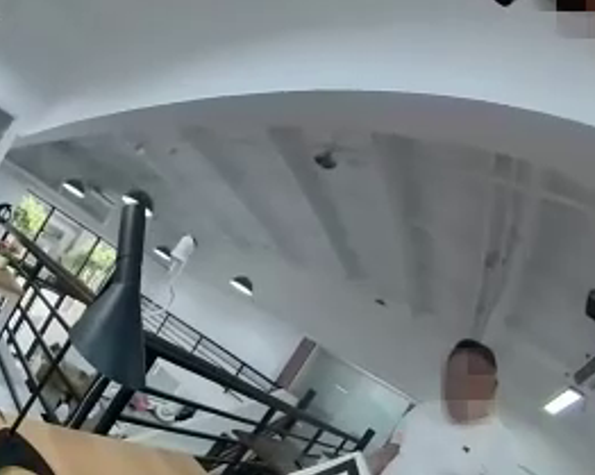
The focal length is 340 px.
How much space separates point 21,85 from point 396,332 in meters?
6.815

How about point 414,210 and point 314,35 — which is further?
point 414,210

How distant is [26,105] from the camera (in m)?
3.858

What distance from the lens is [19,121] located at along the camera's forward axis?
12.508 feet

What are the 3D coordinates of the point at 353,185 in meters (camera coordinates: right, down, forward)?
(0.601, -0.559, 4.025)

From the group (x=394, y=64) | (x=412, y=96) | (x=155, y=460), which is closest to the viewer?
(x=155, y=460)

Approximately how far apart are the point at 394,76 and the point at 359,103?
6.14 inches

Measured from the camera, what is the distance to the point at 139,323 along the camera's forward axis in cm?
46.8

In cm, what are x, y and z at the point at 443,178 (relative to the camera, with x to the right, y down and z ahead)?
(130.1, -53.6, 330.4)

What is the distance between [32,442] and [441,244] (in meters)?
4.227

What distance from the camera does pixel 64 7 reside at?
3314 millimetres

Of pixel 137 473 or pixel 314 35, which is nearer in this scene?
pixel 137 473

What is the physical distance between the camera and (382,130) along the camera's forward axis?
1443 millimetres

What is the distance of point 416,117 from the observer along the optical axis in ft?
4.211

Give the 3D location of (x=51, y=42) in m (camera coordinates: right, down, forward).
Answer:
(-3.073, -3.026, 3.898)

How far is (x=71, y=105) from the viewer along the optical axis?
10.620ft

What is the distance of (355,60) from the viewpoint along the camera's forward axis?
148.0 centimetres

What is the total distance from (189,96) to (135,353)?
1.773 metres

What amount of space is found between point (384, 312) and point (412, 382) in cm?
120.2

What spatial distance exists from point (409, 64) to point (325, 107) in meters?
0.354

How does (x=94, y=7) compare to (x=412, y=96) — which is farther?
(x=94, y=7)

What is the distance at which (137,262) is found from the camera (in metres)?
0.510

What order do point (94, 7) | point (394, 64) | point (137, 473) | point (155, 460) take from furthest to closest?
point (94, 7) > point (394, 64) > point (155, 460) > point (137, 473)
